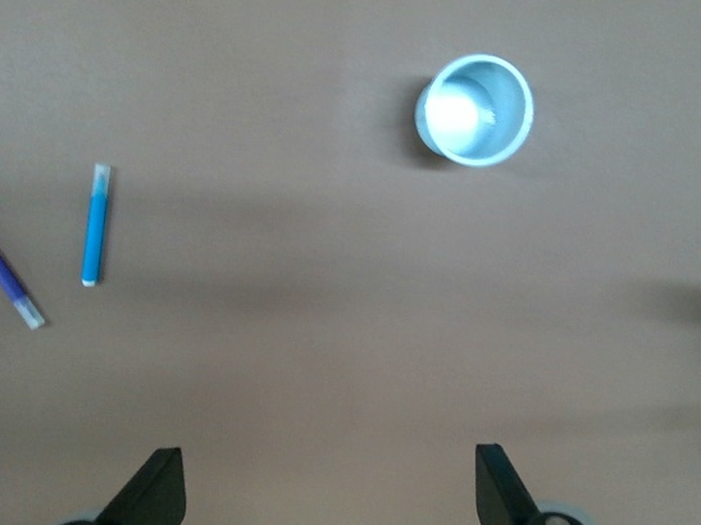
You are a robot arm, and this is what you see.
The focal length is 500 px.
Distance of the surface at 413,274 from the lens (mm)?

541 mm.

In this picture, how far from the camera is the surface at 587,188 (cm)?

51.7 cm.

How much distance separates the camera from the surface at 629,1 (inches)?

18.8 in.

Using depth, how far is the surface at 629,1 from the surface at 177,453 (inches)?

21.8 in.

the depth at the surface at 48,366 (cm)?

57.4 cm.

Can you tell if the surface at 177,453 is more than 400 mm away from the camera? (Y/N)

N.

